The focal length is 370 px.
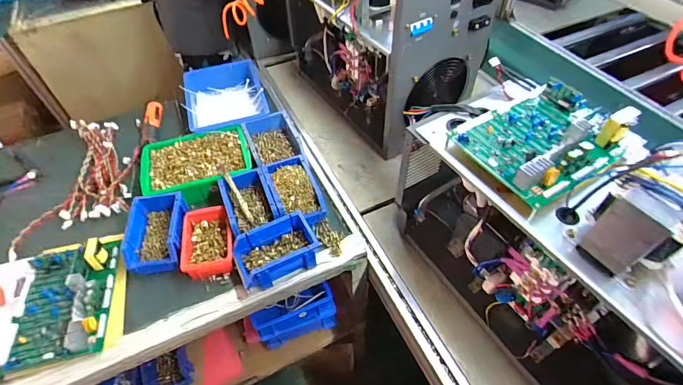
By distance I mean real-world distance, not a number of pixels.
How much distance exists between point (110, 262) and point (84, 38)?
129.0 centimetres

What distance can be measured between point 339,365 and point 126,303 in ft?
2.428

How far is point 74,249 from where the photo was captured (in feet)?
2.570

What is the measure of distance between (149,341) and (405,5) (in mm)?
769

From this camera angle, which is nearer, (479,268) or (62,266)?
(479,268)

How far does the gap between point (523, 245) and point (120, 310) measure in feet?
2.396

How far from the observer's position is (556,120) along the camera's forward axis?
58.8cm

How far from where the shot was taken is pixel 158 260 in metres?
0.736

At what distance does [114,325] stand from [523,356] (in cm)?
74.2

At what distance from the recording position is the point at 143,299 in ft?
2.460

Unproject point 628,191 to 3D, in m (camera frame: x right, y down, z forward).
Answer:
(0.310, -0.001, 0.399)

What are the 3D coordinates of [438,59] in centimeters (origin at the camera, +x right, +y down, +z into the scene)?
(21.7, -29.8, 83.0)

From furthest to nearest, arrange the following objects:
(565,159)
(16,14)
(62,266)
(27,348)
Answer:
(16,14)
(62,266)
(27,348)
(565,159)

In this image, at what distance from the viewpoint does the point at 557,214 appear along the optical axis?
498 mm

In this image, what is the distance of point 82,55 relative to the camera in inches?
63.39

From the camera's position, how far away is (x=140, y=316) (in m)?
0.735

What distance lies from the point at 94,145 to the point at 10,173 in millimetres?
206

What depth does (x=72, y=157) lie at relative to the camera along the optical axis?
98.0 cm

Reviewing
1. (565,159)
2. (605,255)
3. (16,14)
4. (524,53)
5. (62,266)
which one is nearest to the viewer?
(605,255)

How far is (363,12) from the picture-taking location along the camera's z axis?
2.761 feet

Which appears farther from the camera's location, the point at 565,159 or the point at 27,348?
the point at 27,348

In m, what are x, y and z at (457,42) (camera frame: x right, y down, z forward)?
(0.259, -0.335, 0.826)

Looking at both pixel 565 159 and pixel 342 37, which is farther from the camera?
pixel 342 37
